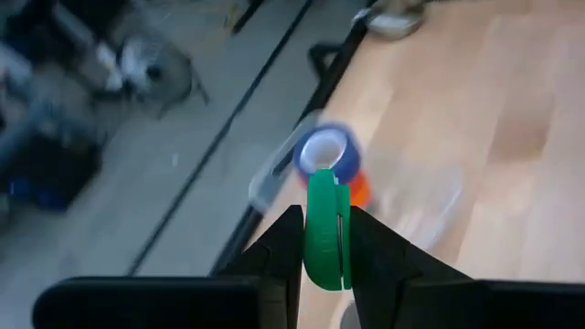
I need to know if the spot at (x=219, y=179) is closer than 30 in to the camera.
Nope.
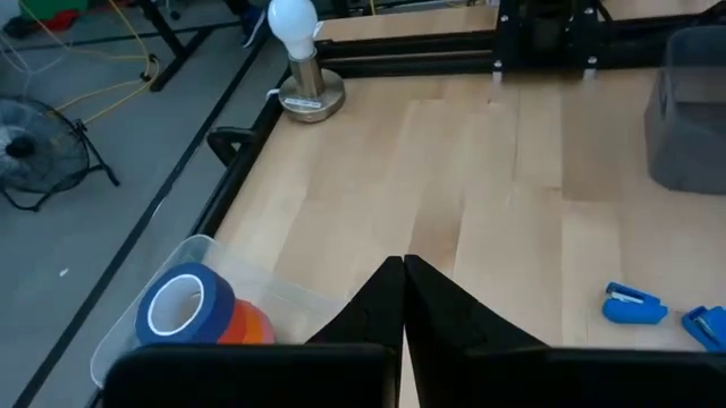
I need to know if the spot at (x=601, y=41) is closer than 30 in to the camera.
Yep.
